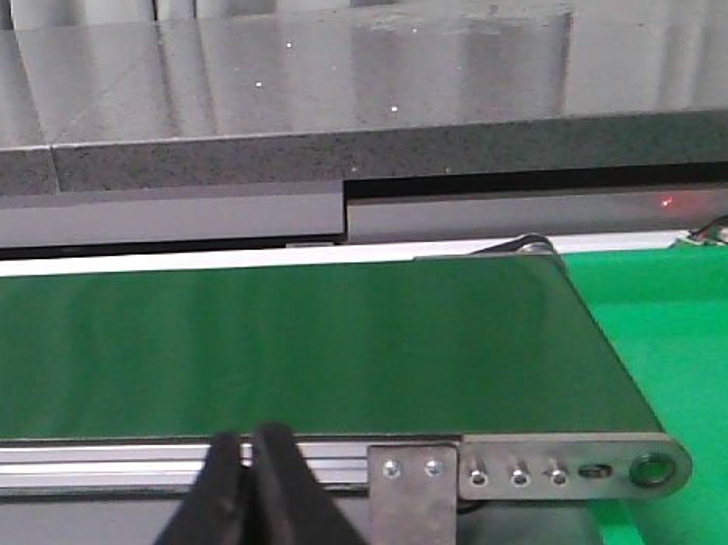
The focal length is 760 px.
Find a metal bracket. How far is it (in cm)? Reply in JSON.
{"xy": [422, 508], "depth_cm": 27.4}
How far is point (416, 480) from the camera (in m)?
0.27
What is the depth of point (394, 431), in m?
0.27
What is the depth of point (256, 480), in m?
0.10
